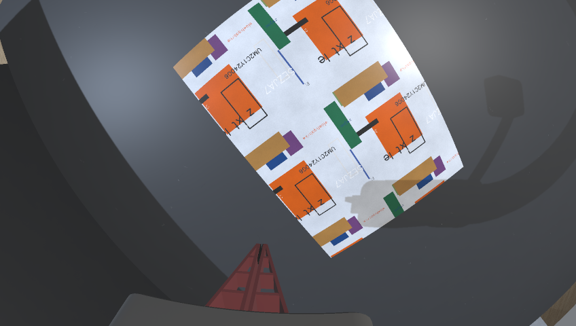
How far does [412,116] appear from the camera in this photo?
0.850 feet

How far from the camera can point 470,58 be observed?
23.5 centimetres

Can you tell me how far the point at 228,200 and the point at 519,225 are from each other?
479 mm

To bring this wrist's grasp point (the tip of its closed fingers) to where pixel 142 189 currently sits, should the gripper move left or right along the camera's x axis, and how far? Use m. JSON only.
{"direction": "left", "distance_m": 0.164}

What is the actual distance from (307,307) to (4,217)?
1.760 feet

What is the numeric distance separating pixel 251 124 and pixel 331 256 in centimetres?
19.4

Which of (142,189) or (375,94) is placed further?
(142,189)

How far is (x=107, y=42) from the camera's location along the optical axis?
0.754 feet

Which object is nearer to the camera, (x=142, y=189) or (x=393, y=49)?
(x=393, y=49)

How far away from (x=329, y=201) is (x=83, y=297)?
1.507 ft

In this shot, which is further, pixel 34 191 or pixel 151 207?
pixel 34 191

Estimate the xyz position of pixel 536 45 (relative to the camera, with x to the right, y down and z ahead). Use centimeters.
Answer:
(35.5, -16.9, 21.9)

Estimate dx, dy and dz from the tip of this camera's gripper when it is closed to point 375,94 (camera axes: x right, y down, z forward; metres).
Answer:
(0.112, -0.136, 0.060)

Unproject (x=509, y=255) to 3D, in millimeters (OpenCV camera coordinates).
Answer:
(410, 171, 334)

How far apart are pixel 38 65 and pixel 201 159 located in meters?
0.304

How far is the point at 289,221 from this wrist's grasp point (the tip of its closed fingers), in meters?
0.111

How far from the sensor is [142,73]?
9.60 inches

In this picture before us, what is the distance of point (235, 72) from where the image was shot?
246 mm

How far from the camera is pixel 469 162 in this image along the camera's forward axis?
10.87 inches

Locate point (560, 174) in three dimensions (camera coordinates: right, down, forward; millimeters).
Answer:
(495, 20, 282)

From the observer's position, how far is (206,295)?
34.7cm

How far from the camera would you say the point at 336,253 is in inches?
12.46

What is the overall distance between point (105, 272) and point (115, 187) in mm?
253

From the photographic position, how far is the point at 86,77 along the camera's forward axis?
242 millimetres
